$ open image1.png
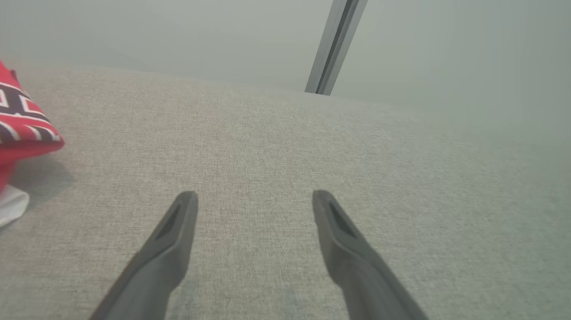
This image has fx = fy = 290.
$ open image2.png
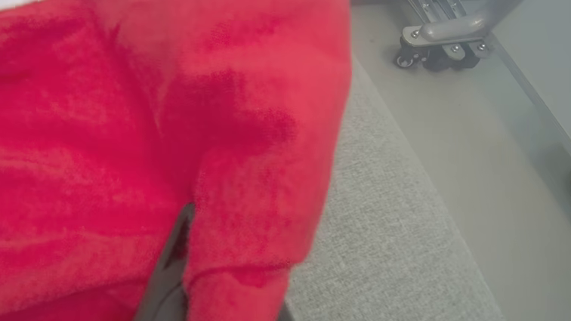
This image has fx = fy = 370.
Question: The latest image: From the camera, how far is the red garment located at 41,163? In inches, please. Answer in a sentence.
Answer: The camera sees the red garment located at 41,163 at a depth of 4.9 in.

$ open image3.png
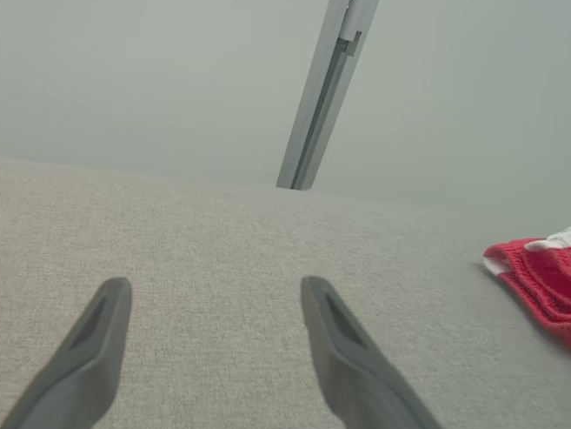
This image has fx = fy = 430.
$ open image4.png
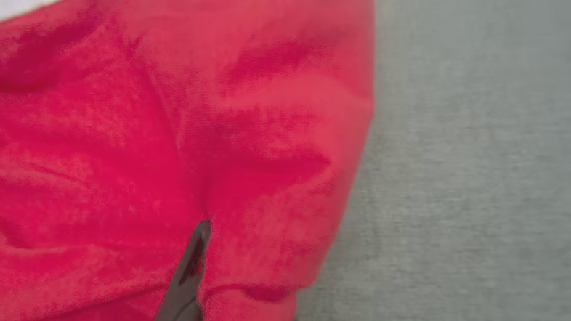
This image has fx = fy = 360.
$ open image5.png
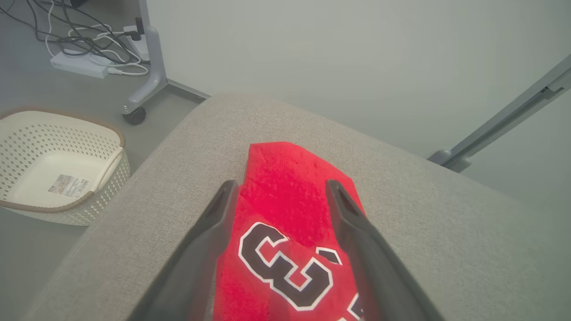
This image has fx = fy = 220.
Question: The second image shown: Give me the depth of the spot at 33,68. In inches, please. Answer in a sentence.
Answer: The distance from the camera to the spot at 33,68 comes out to 5.4 in.

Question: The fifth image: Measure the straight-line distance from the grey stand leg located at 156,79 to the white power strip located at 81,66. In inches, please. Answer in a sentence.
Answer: The Euclidean distance from the grey stand leg located at 156,79 to the white power strip located at 81,66 measures 15.0 in.

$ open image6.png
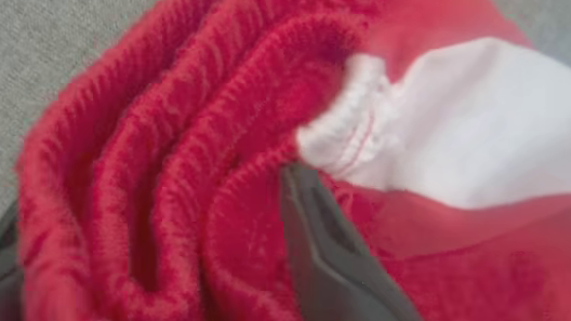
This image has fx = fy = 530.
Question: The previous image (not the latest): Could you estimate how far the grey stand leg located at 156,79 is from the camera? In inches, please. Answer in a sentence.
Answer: Along the camera's viewing axis, the grey stand leg located at 156,79 is 29.3 in out.

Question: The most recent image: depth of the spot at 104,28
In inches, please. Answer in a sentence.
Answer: The spot at 104,28 has a depth from the camera of 5.2 in.

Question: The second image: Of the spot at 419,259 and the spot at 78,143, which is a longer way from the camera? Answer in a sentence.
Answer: Ranking the spot at 419,259 and the spot at 78,143 by depth, the farther comes out as the spot at 419,259.

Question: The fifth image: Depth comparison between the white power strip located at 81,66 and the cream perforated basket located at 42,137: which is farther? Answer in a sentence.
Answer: Of the white power strip located at 81,66 and the cream perforated basket located at 42,137, the more distant from the viewpoint is the white power strip.

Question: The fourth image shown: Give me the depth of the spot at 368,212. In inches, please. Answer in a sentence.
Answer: Looking through the camera, the spot at 368,212 is about 4.1 in away.

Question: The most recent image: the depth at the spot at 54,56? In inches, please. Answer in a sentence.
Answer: The distance from the camera to the spot at 54,56 comes out to 5.1 in.

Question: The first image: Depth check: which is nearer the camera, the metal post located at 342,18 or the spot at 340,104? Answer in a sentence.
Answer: Checking the metal post located at 342,18 against the spot at 340,104, the one with less depth is the spot at 340,104.

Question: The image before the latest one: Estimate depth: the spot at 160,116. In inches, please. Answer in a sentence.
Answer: The z-distance from the camera to the spot at 160,116 is 29.5 in.

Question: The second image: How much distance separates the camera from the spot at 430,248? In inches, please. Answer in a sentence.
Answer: Measured from the camera, the spot at 430,248 is 7.3 in away.

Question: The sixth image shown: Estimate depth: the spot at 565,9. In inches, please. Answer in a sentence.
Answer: The camera sees the spot at 565,9 at a depth of 6.2 in.

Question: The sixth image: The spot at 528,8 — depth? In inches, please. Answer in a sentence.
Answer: Seen from the camera, the spot at 528,8 lies at a depth of 6.1 in.

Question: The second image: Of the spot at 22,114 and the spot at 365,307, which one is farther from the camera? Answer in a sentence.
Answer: Looking at the spot at 365,307 and the spot at 22,114, the one further back is the spot at 365,307.

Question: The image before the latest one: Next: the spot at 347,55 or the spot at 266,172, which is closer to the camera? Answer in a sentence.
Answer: Of the spot at 347,55 and the spot at 266,172, the camera is closer to the spot at 266,172.

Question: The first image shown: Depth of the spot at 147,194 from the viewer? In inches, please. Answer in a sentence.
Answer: From the look of it, the spot at 147,194 is 6.3 in from the camera.

